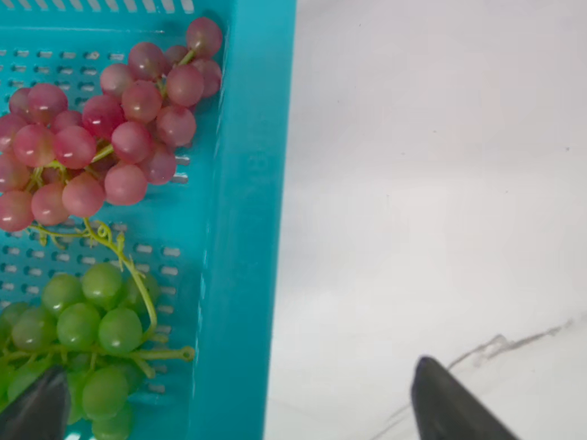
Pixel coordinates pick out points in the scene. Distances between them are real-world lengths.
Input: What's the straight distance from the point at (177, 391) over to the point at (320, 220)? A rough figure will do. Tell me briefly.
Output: 104 mm
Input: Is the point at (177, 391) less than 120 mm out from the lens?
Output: No.
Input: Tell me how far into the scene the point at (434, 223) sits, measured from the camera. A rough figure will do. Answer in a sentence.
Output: The depth is 200 mm.
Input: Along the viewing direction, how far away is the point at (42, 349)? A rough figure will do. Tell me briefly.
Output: Around 159 mm.
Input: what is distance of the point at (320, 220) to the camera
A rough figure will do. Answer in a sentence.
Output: It's roughly 199 mm from the lens.
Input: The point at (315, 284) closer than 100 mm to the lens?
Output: No.
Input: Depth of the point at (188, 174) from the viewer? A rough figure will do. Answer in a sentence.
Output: Its depth is about 187 mm.
